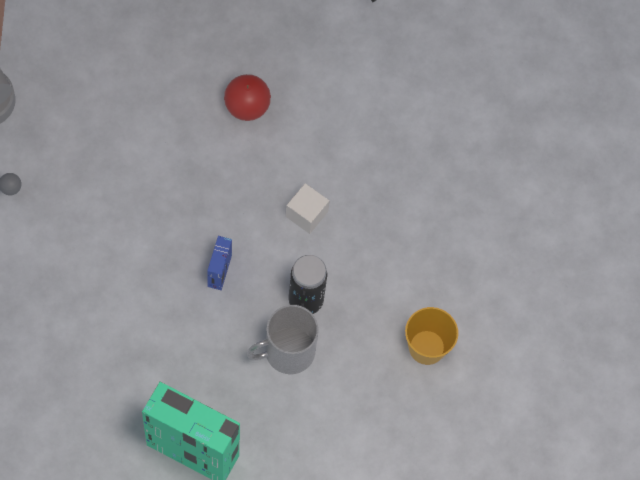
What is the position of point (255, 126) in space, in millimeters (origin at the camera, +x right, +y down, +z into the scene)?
(-116, -204, 3354)

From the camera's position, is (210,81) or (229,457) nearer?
(229,457)

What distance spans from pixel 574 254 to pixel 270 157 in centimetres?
56.6

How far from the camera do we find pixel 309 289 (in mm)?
3107

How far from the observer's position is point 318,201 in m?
3.25

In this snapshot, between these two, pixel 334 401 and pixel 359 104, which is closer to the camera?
pixel 334 401

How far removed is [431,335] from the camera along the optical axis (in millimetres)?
3217

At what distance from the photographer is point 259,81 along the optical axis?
331.0 centimetres

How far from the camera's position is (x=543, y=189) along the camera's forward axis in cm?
333.4

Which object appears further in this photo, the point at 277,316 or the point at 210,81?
the point at 210,81

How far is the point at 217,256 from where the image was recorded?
3.17 m

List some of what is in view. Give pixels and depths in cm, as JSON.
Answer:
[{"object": "cube", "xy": [307, 208], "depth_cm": 324.0}, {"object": "ball", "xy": [10, 184], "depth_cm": 324.8}]

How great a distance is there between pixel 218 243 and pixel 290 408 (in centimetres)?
30.6

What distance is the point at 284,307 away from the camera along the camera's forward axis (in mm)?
3110

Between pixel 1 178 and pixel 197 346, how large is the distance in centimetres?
45.6

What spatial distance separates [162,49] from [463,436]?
897 millimetres

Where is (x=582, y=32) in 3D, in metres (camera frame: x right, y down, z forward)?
(0.487, -0.385, 3.457)

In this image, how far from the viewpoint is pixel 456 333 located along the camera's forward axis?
314.0 centimetres
